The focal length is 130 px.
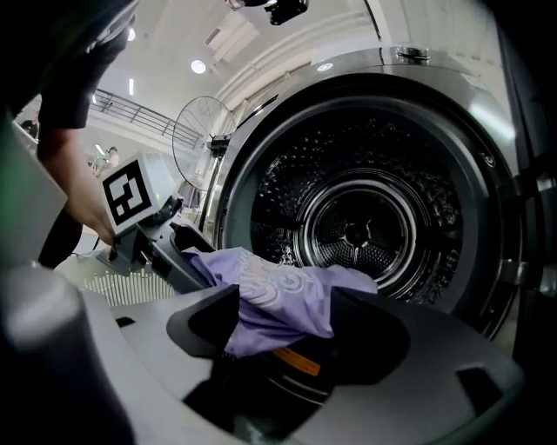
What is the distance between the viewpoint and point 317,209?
2.128 feet

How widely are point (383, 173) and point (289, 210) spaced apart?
17.80 inches

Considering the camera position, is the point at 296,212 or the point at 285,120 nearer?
the point at 285,120

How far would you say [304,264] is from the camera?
0.623 meters

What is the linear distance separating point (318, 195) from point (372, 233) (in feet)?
0.982

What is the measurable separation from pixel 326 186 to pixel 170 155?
16.121 feet

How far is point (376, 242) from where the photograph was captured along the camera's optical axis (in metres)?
0.466

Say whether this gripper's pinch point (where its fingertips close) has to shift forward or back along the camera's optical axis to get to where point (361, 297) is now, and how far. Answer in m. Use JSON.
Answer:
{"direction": "back", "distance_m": 0.051}

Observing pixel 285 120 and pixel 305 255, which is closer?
pixel 285 120

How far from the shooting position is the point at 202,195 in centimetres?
300.6

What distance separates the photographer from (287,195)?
568 mm

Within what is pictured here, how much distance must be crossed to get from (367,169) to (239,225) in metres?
0.564

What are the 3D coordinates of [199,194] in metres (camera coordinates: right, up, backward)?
(-2.041, 0.677, -2.938)

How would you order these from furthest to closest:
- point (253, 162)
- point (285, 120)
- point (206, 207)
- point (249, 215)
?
point (206, 207) → point (249, 215) → point (253, 162) → point (285, 120)

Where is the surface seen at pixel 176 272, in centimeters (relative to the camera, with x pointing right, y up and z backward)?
(-12.3, -6.0, -12.4)

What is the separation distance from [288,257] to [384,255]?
43.6 centimetres

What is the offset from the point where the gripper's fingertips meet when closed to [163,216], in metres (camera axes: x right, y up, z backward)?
(-0.151, 0.059, -0.033)

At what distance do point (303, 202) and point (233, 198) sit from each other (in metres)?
0.432

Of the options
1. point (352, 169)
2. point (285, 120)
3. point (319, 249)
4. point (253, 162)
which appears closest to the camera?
point (285, 120)

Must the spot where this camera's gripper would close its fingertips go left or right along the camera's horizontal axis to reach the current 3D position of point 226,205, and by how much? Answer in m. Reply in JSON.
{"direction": "left", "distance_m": 0.120}

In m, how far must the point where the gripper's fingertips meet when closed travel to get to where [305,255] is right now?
0.550

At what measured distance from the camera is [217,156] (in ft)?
2.940

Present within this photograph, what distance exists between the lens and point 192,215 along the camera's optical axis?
3.213 feet

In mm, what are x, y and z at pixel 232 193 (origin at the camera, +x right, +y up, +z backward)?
(-110, 63, -284)

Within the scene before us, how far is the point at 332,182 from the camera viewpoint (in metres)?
0.594

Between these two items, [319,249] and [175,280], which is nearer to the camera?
[175,280]

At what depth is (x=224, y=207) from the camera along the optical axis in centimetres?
29.4
